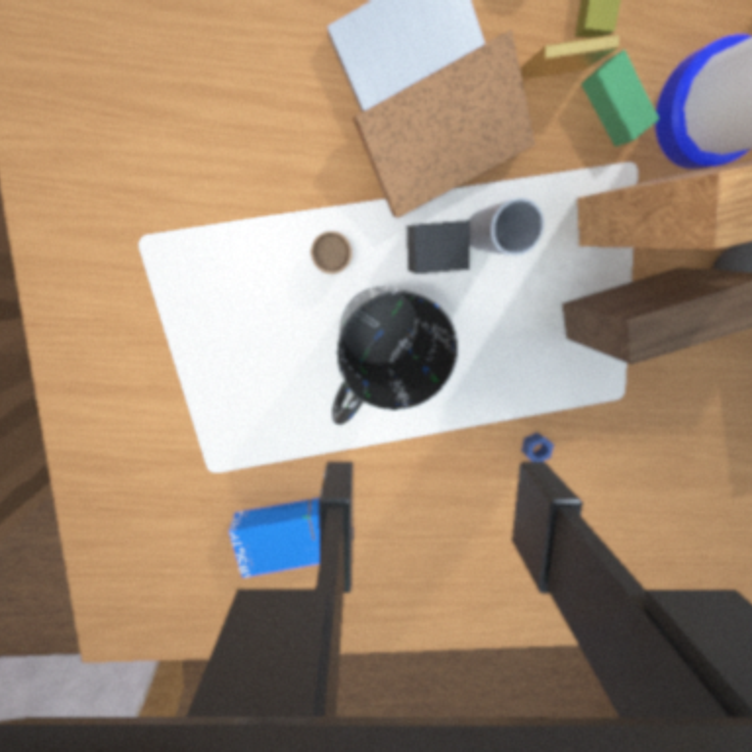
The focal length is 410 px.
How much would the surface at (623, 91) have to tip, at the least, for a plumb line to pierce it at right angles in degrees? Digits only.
0
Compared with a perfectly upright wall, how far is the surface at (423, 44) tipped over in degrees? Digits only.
90
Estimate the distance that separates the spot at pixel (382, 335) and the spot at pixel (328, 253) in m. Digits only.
0.085
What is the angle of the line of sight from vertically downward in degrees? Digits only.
19
